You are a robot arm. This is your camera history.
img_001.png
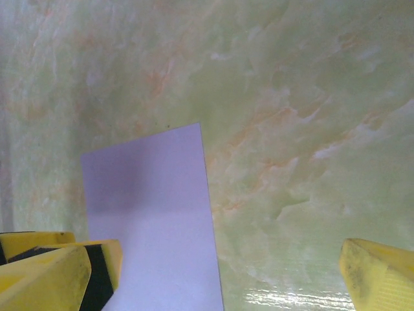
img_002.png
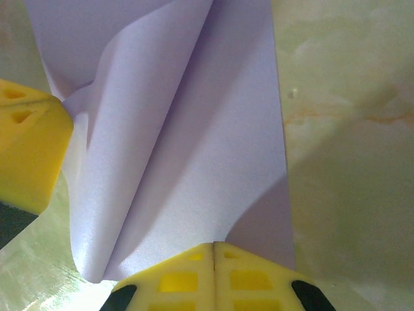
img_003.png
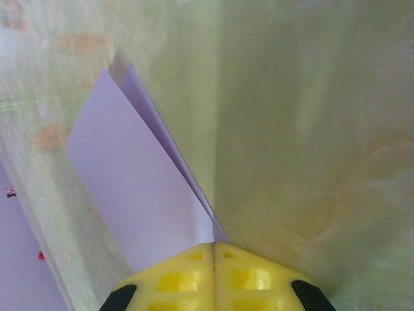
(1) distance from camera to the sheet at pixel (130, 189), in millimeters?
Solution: 129 mm
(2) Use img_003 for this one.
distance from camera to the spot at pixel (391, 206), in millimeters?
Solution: 50 mm
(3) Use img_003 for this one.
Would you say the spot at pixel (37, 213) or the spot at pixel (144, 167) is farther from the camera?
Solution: the spot at pixel (37, 213)
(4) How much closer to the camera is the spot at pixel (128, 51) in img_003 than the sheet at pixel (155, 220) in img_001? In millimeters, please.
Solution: 151 mm
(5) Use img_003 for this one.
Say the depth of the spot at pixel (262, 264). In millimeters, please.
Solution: 73 mm
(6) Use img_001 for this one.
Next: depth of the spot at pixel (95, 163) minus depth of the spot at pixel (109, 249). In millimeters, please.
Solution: 132 mm
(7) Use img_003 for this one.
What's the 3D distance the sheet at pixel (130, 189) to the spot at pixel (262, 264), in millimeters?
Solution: 81 mm
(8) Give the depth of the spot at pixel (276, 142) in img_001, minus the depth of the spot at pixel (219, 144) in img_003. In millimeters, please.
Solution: 96 mm
